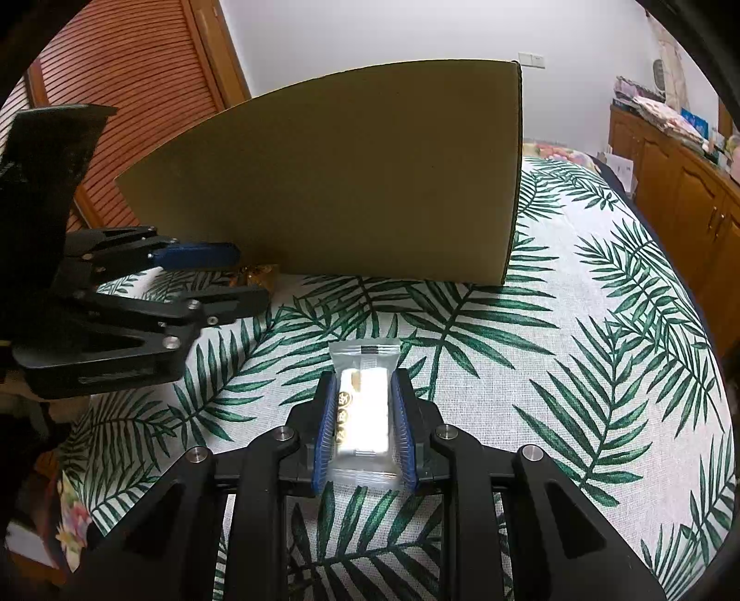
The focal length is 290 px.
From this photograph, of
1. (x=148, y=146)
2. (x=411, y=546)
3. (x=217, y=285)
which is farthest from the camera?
(x=148, y=146)

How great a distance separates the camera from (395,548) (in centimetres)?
7.9

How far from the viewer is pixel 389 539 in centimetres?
8.2

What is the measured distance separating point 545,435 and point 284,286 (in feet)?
0.591

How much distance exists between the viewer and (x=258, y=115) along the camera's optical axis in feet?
0.353

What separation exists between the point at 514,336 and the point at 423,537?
0.343ft

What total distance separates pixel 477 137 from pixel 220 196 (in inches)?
5.92

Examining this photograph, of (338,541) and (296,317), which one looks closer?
(338,541)

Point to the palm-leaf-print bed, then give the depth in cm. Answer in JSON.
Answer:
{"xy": [601, 370], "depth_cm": 10.4}

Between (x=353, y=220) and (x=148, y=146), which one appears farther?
(x=148, y=146)

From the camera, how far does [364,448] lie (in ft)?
0.316

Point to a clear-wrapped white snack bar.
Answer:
[363,416]

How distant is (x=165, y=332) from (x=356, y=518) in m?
0.110

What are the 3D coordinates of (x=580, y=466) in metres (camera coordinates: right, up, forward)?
(0.092, -0.068, 0.080)

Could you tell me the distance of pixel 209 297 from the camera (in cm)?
12.6

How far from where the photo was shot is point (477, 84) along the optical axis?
0.251 ft

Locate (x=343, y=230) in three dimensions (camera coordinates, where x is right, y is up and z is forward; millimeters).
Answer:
(-11, 43, 156)

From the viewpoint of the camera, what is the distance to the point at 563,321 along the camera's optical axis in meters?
0.129

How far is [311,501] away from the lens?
0.098m
